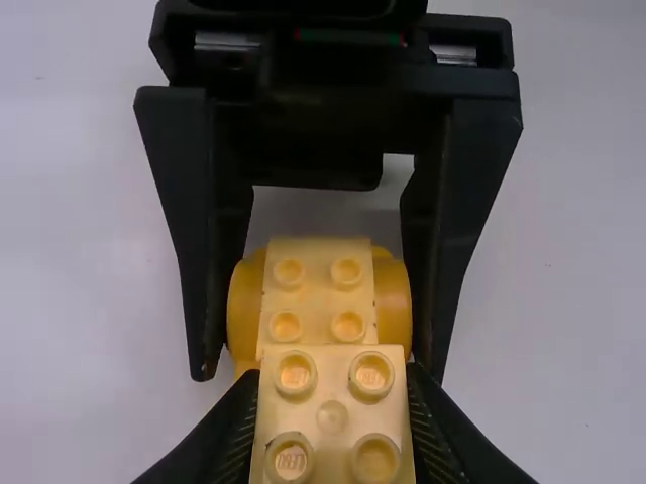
From the viewpoint of this photo, the spot at pixel (x=340, y=441) is 0.078 meters away.
The spot at pixel (x=595, y=68) has a depth from the camera of 0.233 meters.
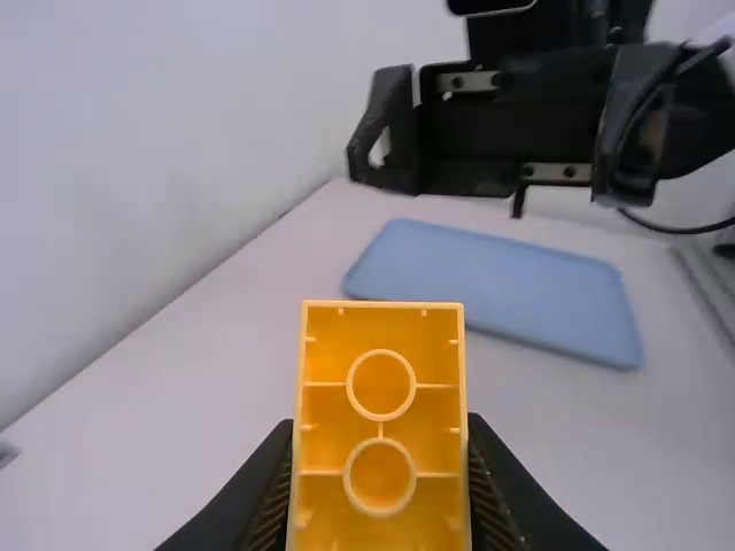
From the viewpoint of this photo, the yellow lego block near (x=380, y=426) is 0.078 meters away.
The spot at pixel (x=146, y=124) has a depth from the camera of 0.492 meters.
